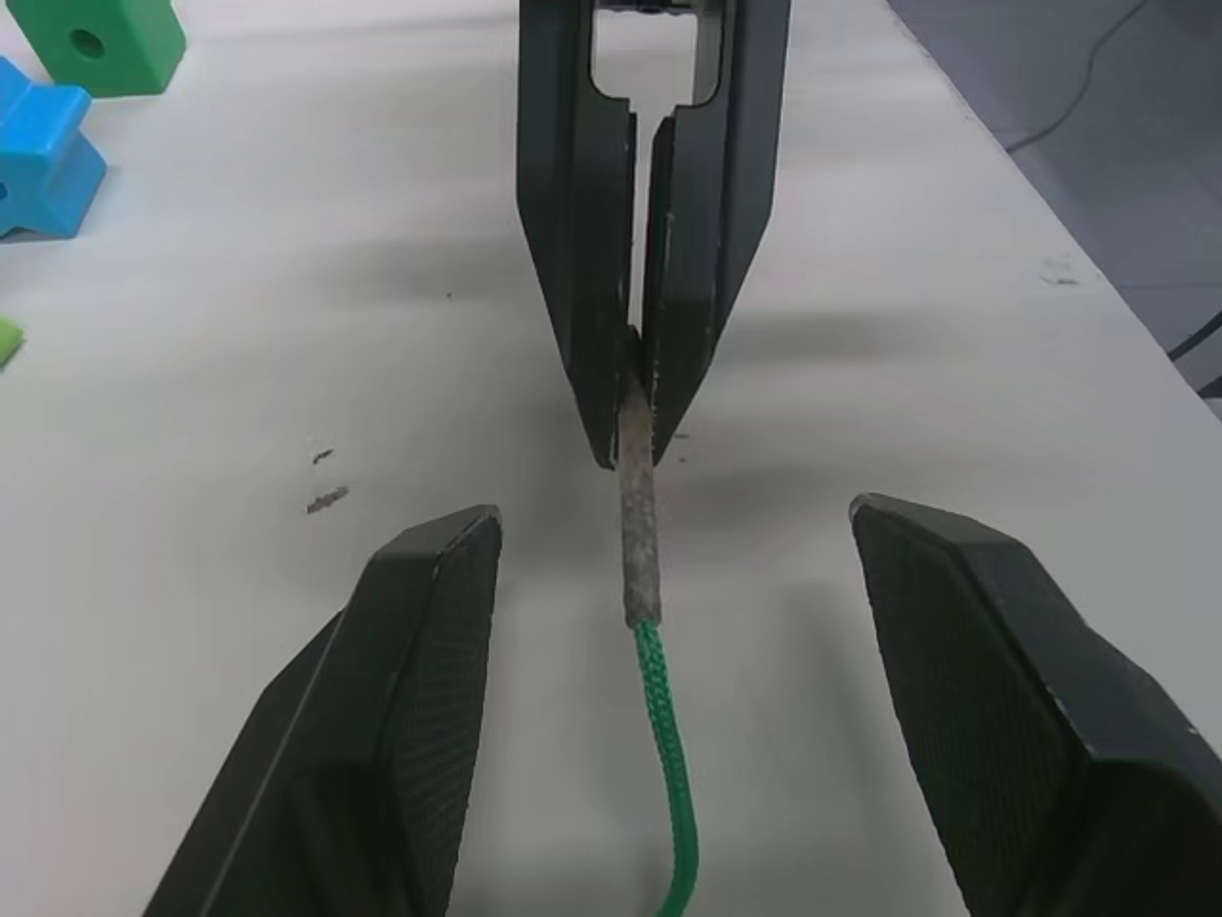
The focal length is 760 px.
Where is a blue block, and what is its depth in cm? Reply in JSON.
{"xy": [52, 170], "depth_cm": 16.4}
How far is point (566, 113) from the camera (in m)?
0.097
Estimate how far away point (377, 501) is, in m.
0.130
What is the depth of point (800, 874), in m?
0.095
